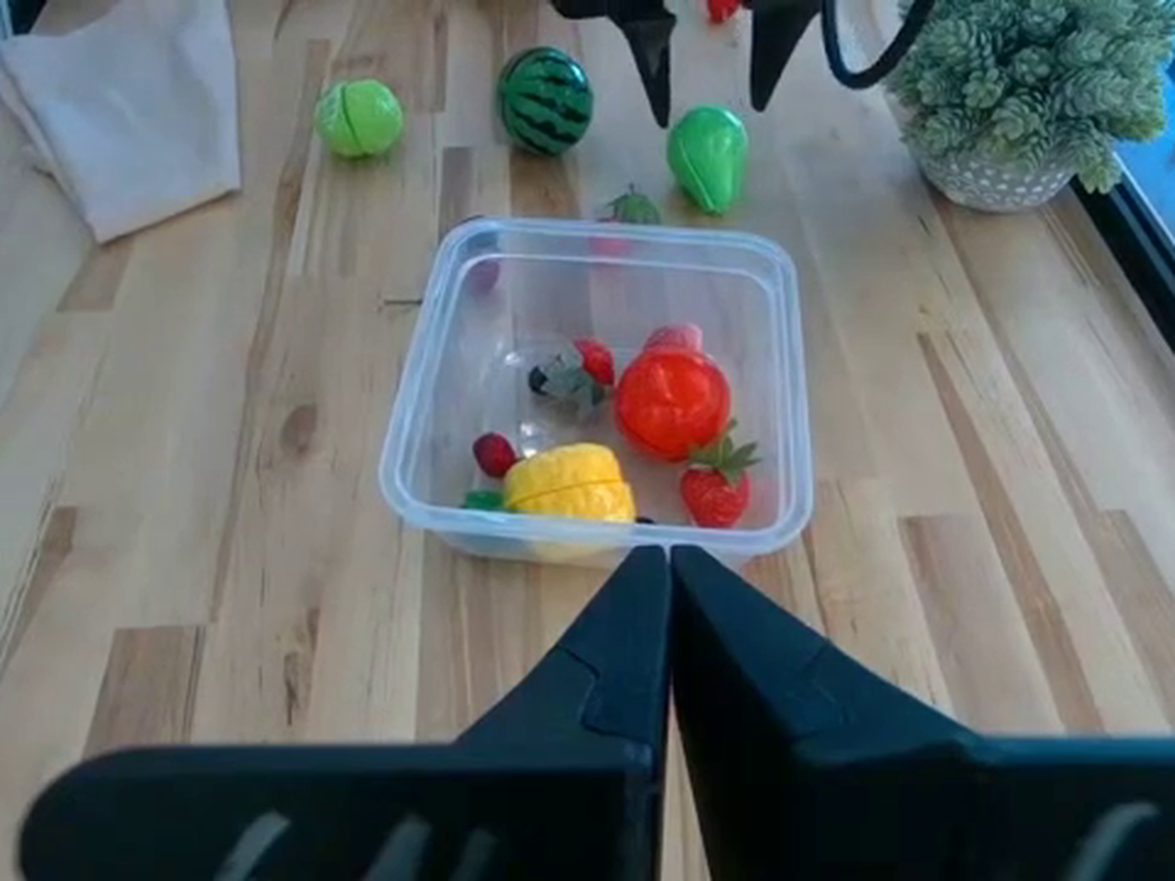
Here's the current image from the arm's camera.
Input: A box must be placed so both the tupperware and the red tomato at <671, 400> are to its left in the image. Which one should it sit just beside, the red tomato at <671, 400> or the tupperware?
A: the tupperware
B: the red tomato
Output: B: the red tomato
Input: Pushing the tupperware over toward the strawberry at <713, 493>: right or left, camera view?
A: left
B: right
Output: B: right
